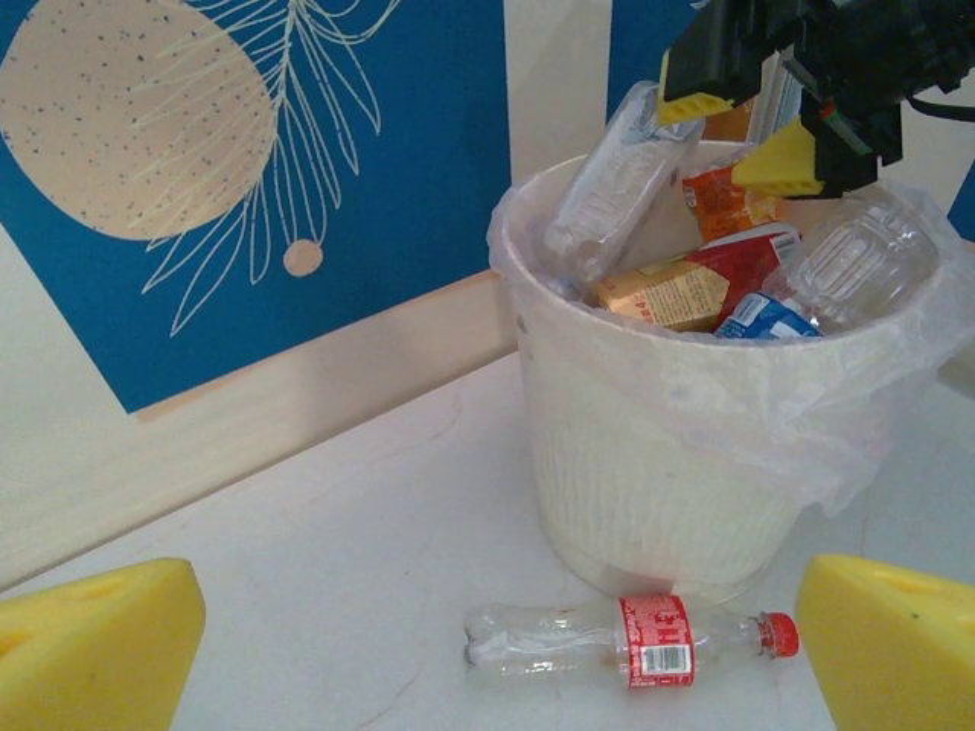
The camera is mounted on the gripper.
- Hit the plastic bottle @ (655, 640) sideways toward the farthest side edge of the frame. Which way is that, left or right? Return JSON.
- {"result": "left"}
- If the camera had to dodge the plastic bottle @ (655, 640), which way should it dodge, right or left? Return JSON.
- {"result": "left"}
